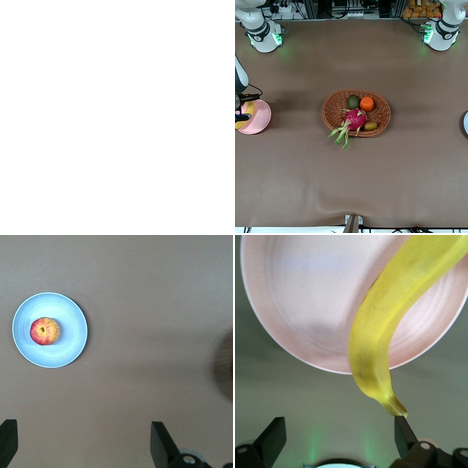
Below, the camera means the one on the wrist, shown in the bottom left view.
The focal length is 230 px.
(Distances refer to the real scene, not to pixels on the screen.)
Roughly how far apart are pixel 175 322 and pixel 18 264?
0.443m

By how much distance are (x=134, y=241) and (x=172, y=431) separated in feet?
1.769

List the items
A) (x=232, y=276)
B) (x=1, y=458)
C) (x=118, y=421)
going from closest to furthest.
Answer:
1. (x=1, y=458)
2. (x=232, y=276)
3. (x=118, y=421)

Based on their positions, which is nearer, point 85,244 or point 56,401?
point 85,244

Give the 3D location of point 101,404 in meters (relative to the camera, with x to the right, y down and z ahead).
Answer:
(-0.043, 0.153, 0.655)

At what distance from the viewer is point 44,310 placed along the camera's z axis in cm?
59.1

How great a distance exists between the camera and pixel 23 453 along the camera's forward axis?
2.220 feet

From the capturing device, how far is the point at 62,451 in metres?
0.680

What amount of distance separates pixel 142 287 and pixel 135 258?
77 millimetres

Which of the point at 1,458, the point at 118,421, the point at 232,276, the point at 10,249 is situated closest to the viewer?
the point at 1,458

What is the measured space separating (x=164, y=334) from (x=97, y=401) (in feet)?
0.872

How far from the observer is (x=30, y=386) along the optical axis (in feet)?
2.084

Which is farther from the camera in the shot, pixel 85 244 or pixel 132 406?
pixel 132 406

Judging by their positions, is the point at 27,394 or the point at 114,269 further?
the point at 27,394

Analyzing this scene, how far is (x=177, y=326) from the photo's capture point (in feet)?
2.035

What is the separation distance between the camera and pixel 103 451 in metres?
0.685

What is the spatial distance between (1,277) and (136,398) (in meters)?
0.496

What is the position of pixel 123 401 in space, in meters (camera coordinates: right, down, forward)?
(0.019, 0.142, 0.656)

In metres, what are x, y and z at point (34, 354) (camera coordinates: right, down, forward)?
(-0.225, 0.010, 0.603)

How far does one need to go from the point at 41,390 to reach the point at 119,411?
0.765 feet

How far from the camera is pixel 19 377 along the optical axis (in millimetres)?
629

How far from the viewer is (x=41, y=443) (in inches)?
26.44

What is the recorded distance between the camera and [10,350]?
0.612m
